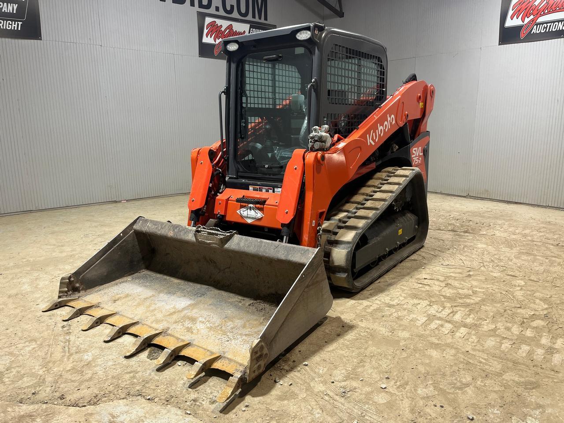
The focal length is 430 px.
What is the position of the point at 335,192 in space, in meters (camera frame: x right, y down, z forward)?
(0.47, -0.17, 3.84)

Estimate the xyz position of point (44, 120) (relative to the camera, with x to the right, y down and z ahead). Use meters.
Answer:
(-4.19, -1.61, 7.68)

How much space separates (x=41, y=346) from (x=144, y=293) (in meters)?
0.81

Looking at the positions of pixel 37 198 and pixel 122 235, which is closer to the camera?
pixel 122 235

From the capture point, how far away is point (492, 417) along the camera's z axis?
2.27m

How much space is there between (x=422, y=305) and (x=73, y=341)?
272 cm

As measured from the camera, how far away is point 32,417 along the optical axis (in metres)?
2.30

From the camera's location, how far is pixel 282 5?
10.7 m

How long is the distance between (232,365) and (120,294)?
1.47m

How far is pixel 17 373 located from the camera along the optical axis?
8.87 ft

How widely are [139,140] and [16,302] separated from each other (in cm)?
552

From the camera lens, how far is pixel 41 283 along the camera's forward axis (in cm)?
426

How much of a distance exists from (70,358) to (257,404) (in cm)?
133

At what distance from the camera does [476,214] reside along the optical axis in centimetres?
731

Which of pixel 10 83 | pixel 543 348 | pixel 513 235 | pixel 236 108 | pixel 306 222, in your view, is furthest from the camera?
pixel 10 83

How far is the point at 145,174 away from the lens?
9.02m

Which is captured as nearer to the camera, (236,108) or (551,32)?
(236,108)

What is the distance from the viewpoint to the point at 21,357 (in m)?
2.88

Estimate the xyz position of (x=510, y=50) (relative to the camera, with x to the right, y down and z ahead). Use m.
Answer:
(4.25, -2.99, 8.09)

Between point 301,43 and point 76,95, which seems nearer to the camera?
point 301,43

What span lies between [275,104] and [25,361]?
294 cm

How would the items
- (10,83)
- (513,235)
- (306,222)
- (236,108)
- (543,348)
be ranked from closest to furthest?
(543,348) < (306,222) < (236,108) < (513,235) < (10,83)

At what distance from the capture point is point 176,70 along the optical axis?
358 inches
